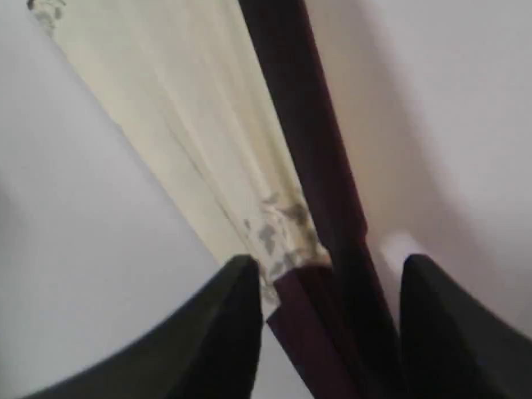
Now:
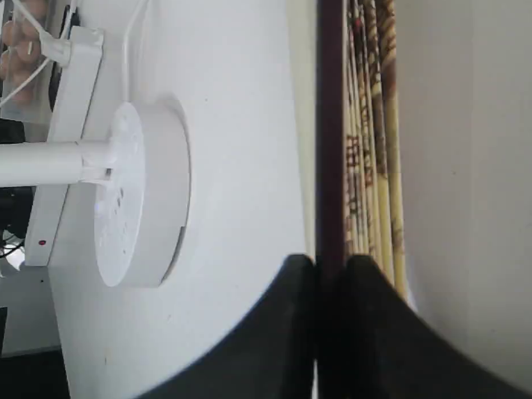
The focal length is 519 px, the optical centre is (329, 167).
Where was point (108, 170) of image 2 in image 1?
out of view
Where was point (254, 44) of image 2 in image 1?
out of view
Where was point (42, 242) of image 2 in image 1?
out of view
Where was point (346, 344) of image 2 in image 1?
on the gripper
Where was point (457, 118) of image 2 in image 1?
out of view
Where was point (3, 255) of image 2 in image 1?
out of view
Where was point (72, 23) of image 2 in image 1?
out of view
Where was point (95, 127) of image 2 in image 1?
out of view
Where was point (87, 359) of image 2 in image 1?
out of view
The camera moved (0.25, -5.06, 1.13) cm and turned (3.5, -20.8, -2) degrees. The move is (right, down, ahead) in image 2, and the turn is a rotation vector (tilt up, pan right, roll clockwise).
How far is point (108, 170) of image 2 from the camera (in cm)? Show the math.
In image 1: out of view, so can't triangulate
Depth by eye ≈ 41.0 cm
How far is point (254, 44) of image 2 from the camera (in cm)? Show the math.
In image 1: out of view, so can't triangulate
Depth by eye ≈ 29.3 cm
